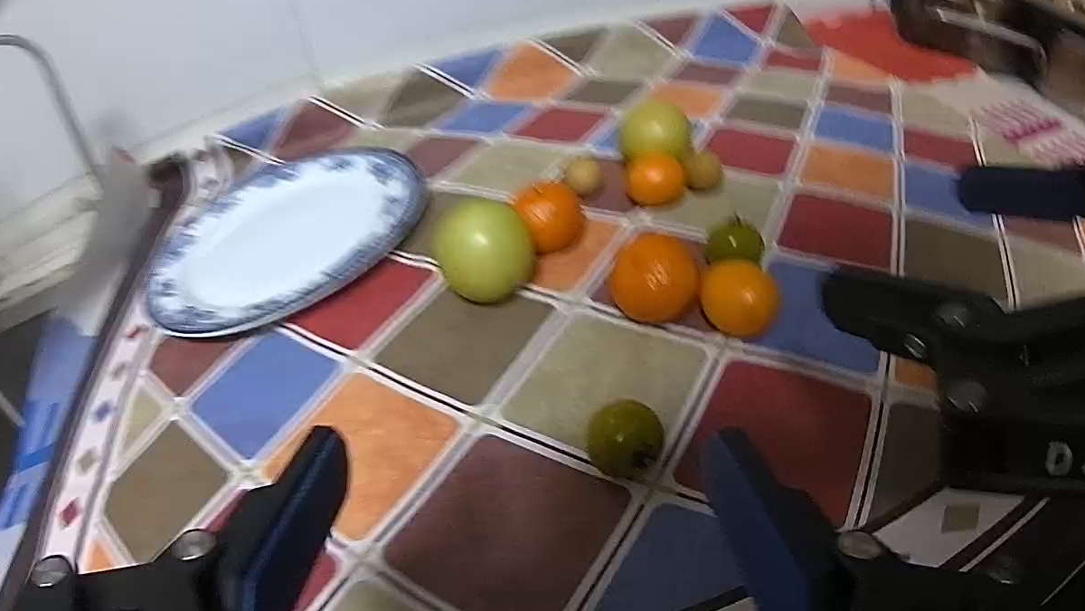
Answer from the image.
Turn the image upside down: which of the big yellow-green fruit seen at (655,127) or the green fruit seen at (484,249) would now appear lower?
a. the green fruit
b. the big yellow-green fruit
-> b. the big yellow-green fruit
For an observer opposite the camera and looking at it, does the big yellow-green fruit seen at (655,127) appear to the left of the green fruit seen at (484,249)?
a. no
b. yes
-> b. yes
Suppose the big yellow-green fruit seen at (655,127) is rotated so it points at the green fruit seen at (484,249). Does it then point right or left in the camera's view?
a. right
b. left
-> b. left
